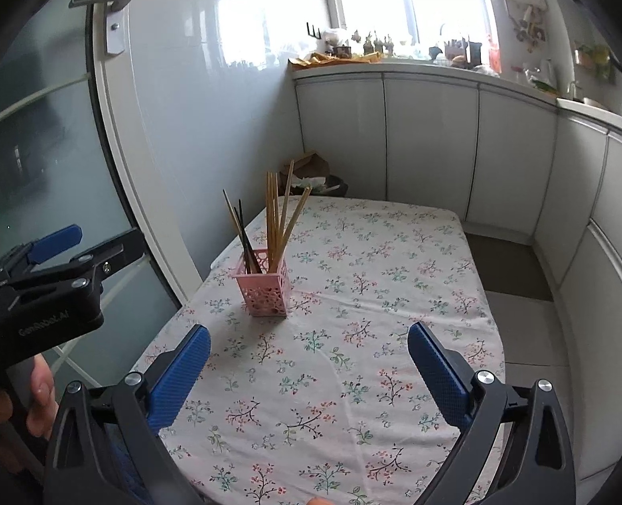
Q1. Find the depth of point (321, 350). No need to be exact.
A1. 36 cm

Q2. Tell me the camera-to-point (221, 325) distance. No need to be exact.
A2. 41 cm

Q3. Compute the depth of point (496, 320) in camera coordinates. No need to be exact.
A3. 66 cm

